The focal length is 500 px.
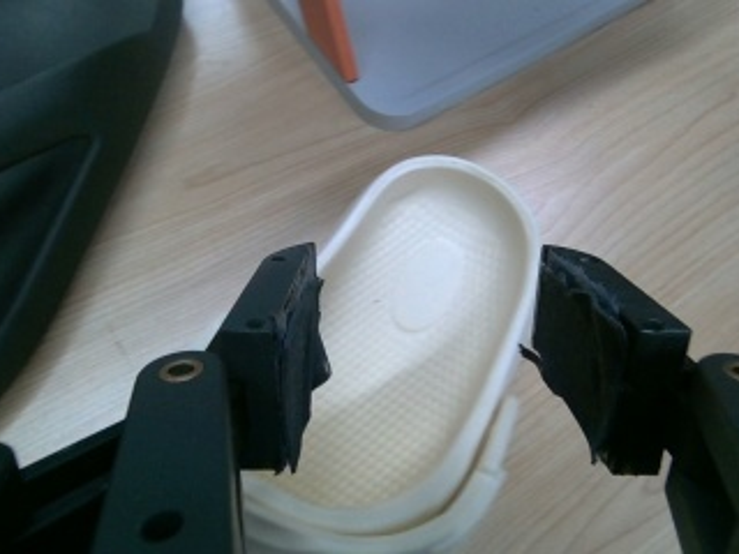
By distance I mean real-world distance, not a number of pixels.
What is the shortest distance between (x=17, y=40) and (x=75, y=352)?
14.2 cm

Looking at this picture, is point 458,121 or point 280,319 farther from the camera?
point 458,121

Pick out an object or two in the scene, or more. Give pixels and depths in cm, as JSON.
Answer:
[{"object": "cream clog", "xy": [433, 298], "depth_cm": 19.8}]

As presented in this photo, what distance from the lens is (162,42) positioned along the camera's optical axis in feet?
0.79

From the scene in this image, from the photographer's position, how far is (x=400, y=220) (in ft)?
0.66

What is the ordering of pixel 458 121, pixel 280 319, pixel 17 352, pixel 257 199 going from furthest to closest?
pixel 458 121, pixel 257 199, pixel 17 352, pixel 280 319

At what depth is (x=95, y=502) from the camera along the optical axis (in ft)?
0.21

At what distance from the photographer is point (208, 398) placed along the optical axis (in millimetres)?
66

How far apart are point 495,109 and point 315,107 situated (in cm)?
9.7

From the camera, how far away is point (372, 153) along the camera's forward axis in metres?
0.25

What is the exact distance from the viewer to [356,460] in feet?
0.58

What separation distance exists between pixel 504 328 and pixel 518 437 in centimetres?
5.8

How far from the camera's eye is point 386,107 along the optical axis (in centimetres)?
25.1

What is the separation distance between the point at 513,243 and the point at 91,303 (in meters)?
0.17

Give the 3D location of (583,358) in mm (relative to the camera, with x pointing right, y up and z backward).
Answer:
(38, -15, -89)

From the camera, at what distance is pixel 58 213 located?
200mm

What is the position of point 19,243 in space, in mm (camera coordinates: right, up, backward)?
(-136, 13, -196)

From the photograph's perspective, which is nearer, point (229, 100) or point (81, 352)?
point (81, 352)
